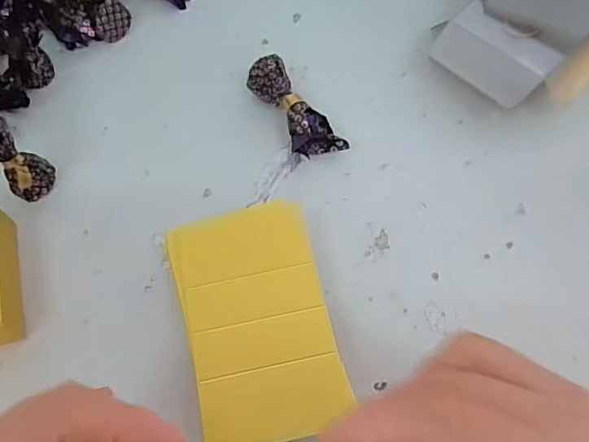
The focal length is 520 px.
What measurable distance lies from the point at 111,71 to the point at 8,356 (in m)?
0.232

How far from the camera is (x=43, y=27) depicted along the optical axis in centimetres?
44.2

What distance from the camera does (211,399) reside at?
285 millimetres

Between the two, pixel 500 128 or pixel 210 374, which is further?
pixel 500 128

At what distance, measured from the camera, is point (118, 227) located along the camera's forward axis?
1.202 ft

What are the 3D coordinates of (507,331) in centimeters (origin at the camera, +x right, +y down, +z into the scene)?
(13.3, 6.9, 32.7)

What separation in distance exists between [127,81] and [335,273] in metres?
0.233

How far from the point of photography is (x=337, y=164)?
0.385m

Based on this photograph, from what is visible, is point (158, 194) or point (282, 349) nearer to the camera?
point (282, 349)

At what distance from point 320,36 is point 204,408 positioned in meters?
0.310

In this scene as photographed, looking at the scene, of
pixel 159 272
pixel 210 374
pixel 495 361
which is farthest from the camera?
pixel 159 272

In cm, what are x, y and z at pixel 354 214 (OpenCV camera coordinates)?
(4.2, -0.5, 36.7)

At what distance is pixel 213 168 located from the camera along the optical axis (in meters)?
0.387

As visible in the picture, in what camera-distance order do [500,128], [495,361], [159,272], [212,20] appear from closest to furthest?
1. [495,361]
2. [159,272]
3. [500,128]
4. [212,20]

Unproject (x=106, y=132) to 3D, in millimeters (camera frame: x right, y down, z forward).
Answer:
(-144, -68, 402)

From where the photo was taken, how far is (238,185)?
0.381 meters

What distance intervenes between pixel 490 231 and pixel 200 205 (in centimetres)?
20.2

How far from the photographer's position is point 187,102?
0.414m

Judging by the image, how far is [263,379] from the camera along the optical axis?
291mm

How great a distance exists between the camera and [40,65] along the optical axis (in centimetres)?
42.0

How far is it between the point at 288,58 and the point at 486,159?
6.98 inches

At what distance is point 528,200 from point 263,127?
0.648 feet

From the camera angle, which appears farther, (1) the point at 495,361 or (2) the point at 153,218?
(2) the point at 153,218
